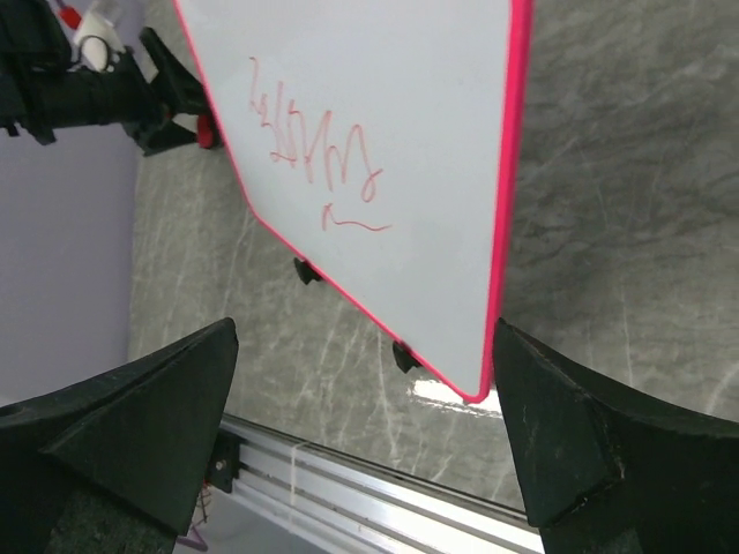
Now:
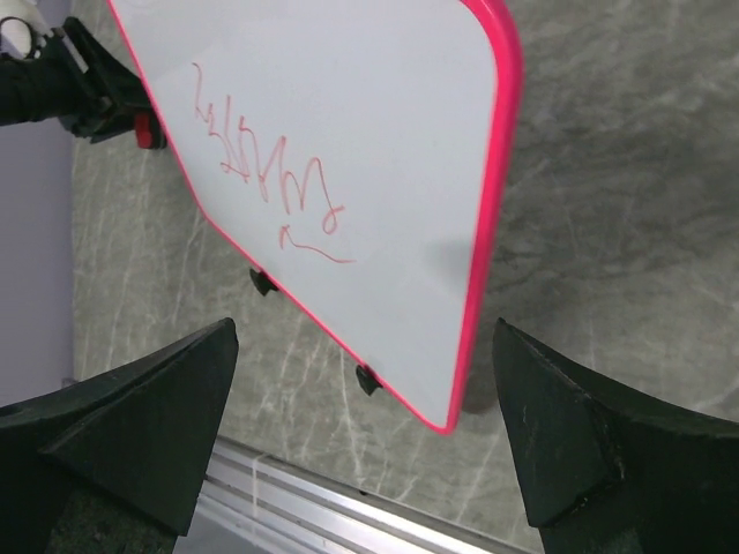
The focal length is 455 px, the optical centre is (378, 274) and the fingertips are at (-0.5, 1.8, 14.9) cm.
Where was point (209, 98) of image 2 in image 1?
[263, 89]
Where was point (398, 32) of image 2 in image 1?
out of view
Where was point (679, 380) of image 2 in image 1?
[714, 341]
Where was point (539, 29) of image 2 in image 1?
[565, 18]
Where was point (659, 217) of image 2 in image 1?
[688, 182]
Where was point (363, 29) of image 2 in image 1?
out of view
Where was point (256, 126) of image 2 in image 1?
[305, 106]
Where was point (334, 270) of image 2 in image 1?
[372, 241]
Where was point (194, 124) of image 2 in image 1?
[248, 117]
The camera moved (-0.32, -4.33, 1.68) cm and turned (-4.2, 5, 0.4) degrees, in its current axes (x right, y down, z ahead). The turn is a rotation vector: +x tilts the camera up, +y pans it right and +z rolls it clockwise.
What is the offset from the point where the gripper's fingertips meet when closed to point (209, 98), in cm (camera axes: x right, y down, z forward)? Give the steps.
Match in image 1: (263, 89)
Lens distortion: small
Corrected for the turn = (263, 89) rotated by (4.2, -5, -0.4) degrees = (213, 44)
Disparity in y = 44 − 98 = -54 px
Pixels from centre = 44 − 274 = -230 px
Depth = (focal length × move down − pixels from centre × move ahead) ÷ disparity = (455 × (-4.33) − (-230) × 1.68) ÷ (-54) = (-1970.15 − (-386.4)) ÷ (-54) = -1583.75 ÷ (-54) = 29.3 cm
Right of the camera ≈ -11.0 cm
Down from the camera ≈ -11.5 cm
Offset = (right, down, depth) − fingertips = (-11.0, -11.5, 29.3) − (-0.5, 1.8, 14.9) = (-10.5, -13.3, 14.4) cm
Between the fingers? no
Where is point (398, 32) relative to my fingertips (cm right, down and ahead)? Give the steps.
Match in image 1: out of view, so can't triangulate
Depth by eye ≈ 13.9 cm
Right of the camera = (x − centre x) × depth ÷ focal length = (398 − 378) × 13.9 ÷ 455 = 0.6 cm
Down from the camera = (y − centre y) × depth ÷ focal length = (32 − 274) × 13.9 ÷ 455 = -7.4 cm
Offset = (right, down, depth) − fingertips = (0.6, -7.4, 13.9) − (-0.5, 1.8, 14.9) = (1.1, -9.2, -1.0) cm
Between the fingers? no
